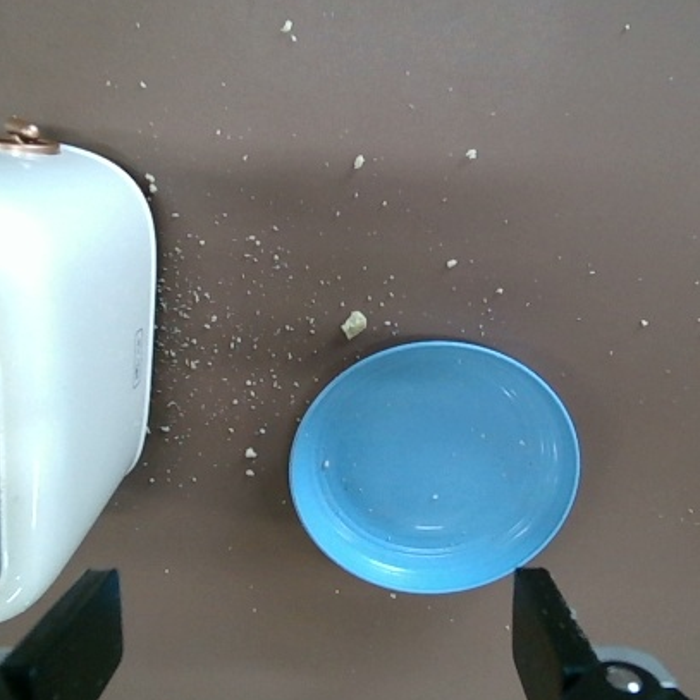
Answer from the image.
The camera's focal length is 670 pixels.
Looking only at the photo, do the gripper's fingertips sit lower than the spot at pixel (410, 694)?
No.
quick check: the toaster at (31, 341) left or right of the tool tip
Left.
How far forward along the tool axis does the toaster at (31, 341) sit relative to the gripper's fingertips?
Approx. 123 mm.
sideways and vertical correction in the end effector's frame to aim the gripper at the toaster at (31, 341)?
130 mm left; 47 mm up.
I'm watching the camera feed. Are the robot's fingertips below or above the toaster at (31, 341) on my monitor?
Below.
